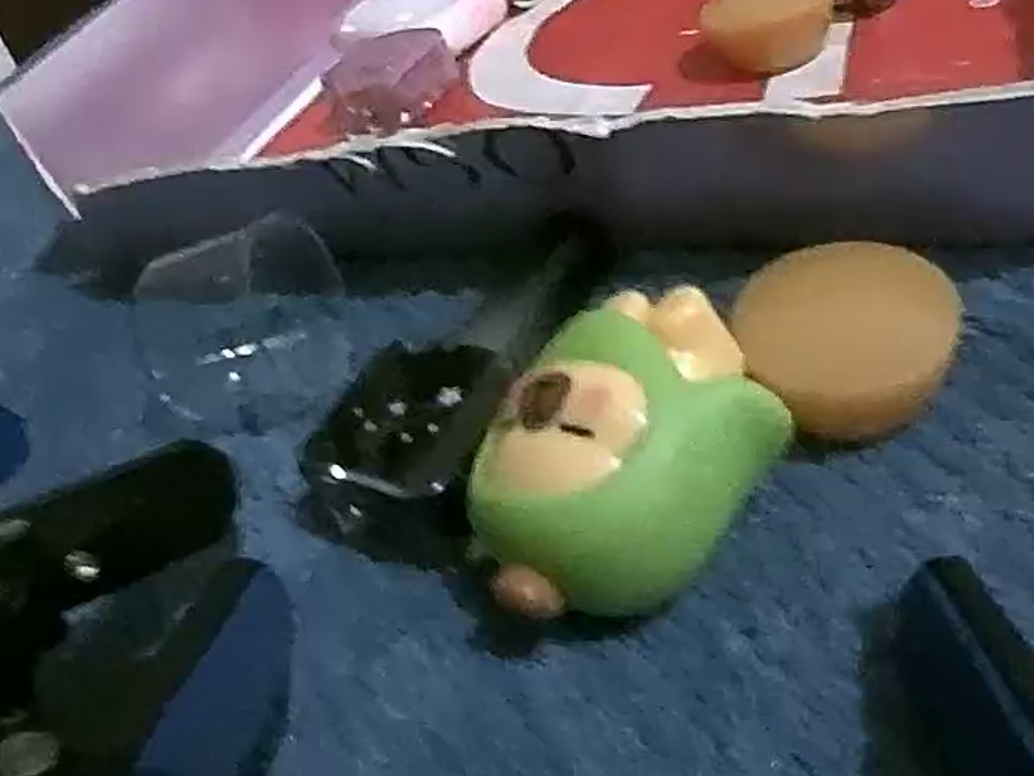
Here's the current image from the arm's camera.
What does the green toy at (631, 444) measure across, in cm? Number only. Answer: 3.5
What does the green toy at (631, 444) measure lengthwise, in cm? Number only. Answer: 5.0
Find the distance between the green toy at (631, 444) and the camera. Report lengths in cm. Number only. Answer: 11.6
